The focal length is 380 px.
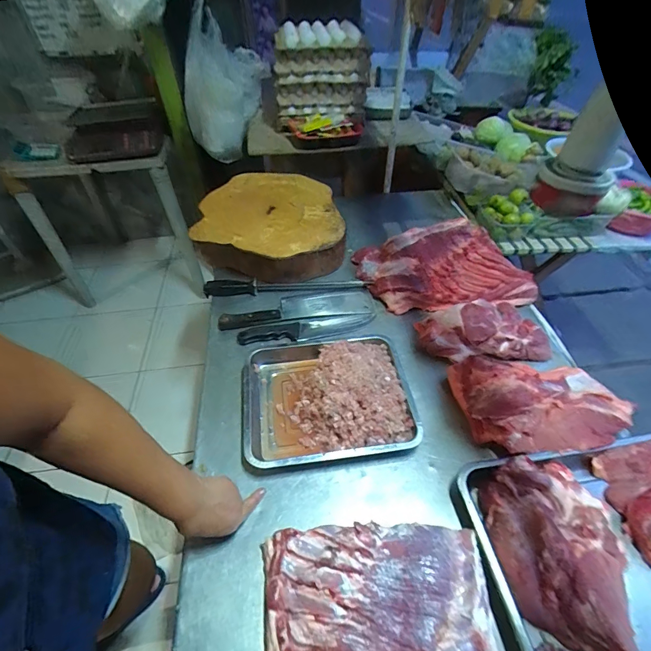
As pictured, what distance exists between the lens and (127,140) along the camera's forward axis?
1365 millimetres

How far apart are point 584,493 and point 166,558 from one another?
3.652 feet

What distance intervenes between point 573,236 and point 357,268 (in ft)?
2.221

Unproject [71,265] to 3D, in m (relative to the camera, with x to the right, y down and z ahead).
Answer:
(-1.222, -0.290, 1.814)

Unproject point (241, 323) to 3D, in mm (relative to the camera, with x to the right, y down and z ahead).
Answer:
(-192, -5, 864)

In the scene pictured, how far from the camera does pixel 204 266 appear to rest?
2.040m

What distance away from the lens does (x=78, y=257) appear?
2113mm

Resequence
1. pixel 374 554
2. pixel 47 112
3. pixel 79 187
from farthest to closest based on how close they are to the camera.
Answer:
pixel 79 187 > pixel 47 112 > pixel 374 554

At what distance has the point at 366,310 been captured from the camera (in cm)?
90.2

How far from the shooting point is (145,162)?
4.484ft

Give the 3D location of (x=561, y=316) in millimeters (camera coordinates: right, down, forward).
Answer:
(1214, -45, 1937)

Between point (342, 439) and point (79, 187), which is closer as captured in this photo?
point (342, 439)

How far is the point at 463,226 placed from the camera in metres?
1.051

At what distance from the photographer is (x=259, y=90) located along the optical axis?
1.432m

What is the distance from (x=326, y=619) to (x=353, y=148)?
120.7 centimetres

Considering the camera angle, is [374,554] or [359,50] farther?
[359,50]

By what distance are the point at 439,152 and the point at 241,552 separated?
4.114 feet

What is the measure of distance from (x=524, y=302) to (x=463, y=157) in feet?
1.810

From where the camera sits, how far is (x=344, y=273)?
1002mm

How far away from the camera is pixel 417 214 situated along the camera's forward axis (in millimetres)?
1219

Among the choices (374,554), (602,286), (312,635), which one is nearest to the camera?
(312,635)

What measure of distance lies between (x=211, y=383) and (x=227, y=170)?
115.2 centimetres

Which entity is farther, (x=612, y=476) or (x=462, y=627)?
(x=612, y=476)
